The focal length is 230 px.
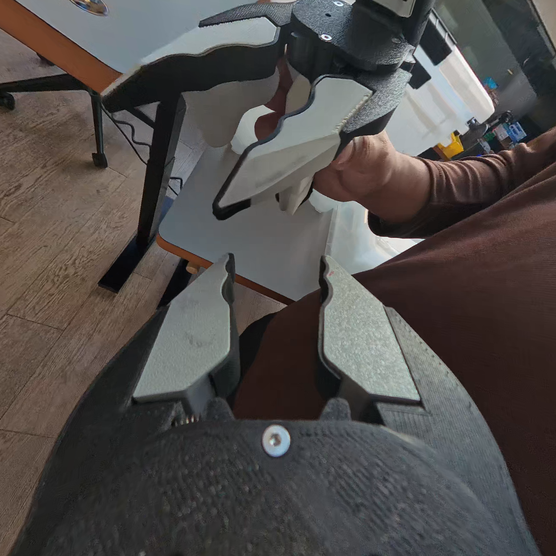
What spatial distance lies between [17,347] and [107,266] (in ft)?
1.224

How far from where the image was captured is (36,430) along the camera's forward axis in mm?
708

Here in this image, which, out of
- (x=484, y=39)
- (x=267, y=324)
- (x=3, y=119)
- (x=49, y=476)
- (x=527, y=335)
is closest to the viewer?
(x=49, y=476)

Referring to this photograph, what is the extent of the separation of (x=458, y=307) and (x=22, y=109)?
1.704m

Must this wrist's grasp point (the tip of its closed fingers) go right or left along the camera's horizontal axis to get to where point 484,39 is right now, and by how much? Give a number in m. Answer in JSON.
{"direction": "right", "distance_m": 4.028}

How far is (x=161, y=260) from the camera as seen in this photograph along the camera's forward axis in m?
1.104

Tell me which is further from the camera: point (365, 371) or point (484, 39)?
point (484, 39)

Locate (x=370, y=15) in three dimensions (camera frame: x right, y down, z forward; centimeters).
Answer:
(5.5, -15.7, 14.0)

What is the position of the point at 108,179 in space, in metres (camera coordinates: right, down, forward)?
(-0.813, -0.471, 1.117)

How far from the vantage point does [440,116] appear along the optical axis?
15.44 inches

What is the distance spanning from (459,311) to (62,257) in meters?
1.223

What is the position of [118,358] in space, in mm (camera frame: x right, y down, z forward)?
(-49, 25, 71)

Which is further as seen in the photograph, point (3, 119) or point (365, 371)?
point (3, 119)

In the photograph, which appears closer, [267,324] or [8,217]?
[267,324]

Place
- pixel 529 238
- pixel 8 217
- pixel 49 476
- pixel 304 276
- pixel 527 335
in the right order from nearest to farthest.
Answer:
pixel 49 476
pixel 527 335
pixel 529 238
pixel 304 276
pixel 8 217

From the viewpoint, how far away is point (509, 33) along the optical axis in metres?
4.464

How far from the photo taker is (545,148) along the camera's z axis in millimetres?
246

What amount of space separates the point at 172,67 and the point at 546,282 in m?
0.252

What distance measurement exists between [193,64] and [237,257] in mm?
362

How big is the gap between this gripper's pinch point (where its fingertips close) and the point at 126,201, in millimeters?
1264

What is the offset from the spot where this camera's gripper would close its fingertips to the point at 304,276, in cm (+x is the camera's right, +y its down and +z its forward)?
(6.3, 1.1, 39.4)

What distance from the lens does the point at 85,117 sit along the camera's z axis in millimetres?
1170

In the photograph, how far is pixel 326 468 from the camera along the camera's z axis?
4.6 cm

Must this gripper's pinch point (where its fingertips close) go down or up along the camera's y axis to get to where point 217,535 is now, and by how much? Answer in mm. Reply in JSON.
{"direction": "down", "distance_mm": 57}

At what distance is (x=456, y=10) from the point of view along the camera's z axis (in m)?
4.410

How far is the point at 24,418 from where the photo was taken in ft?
2.312

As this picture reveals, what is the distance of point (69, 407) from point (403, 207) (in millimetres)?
1085
